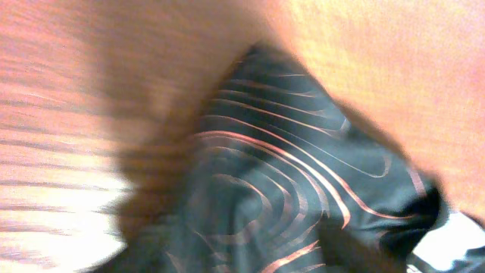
The gap from the gripper tips to the dark garment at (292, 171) is around 76 mm.
